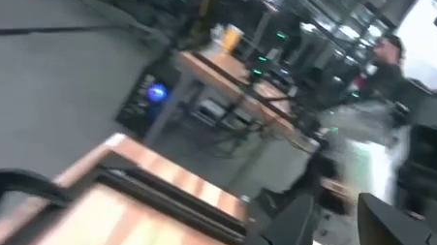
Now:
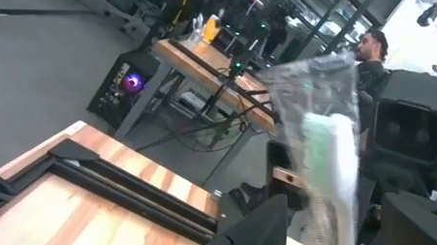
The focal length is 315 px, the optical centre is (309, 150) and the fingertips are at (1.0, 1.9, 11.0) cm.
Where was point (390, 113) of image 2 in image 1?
[424, 136]
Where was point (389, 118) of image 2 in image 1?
[422, 140]
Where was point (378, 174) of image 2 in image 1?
[412, 186]
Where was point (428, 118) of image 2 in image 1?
out of view
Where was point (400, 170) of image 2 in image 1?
[432, 183]
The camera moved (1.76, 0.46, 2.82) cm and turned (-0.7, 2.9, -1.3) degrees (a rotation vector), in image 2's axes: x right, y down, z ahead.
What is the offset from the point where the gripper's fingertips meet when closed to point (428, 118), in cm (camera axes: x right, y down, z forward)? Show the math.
In image 1: out of view, so can't triangulate
Estimated depth: about 18.0 cm
Right of the camera = (x - centre x) * depth / focal length = (428 - 309) * 18.0 / 315 = 6.8 cm
Down from the camera = (y - centre y) * depth / focal length = (118 - 150) * 18.0 / 315 = -1.8 cm
From the fingertips = (right, down, depth) - fingertips = (6.8, -1.8, 18.0) - (1.0, 1.9, 11.0) = (5.8, -3.7, 7.0) cm
Between the fingers? no
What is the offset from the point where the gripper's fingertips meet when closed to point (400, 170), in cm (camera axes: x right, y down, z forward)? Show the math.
In image 1: (432, 183)
Lens distortion: small
Corrected for the turn = (432, 183) rotated by (0.7, -2.9, 1.3) degrees = (413, 181)
Shift in x = 413 - 400 = 13 px
Pixels from centre = 413 - 309 = 104 px
Depth = (focal length * move right - pixels from centre * move ahead) / shift = (315 * 1.76 - 104 * 2.82) / 13 = (554.4 - 293.28) / 13 = 261.12 / 13 = 20.1 cm
Right of the camera = (x - centre x) * depth / focal length = (400 - 309) * 20.1 / 315 = 5.8 cm
Down from the camera = (y - centre y) * depth / focal length = (170 - 150) * 20.1 / 315 = 1.3 cm
From the fingertips = (right, down, depth) - fingertips = (5.8, 1.3, 20.1) - (1.0, 1.9, 11.0) = (4.8, -0.6, 9.1) cm
Between the fingers? no
